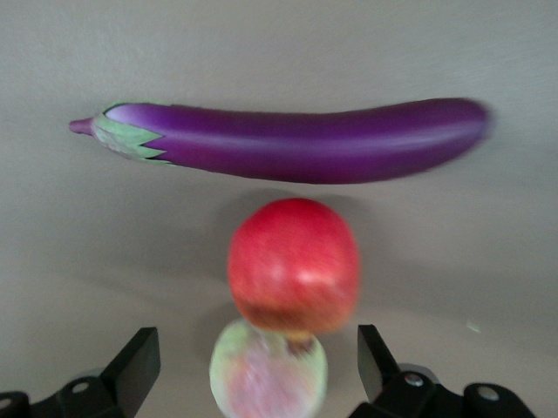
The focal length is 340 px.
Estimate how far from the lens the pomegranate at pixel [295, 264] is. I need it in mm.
171 millimeters

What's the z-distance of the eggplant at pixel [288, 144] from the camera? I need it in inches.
7.5 inches

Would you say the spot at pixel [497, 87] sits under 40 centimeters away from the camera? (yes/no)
Yes

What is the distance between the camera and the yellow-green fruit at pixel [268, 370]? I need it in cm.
20.3 centimeters

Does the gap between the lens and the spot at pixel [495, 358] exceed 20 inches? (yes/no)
No

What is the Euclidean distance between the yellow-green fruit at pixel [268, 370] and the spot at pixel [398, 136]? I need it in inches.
6.1 inches

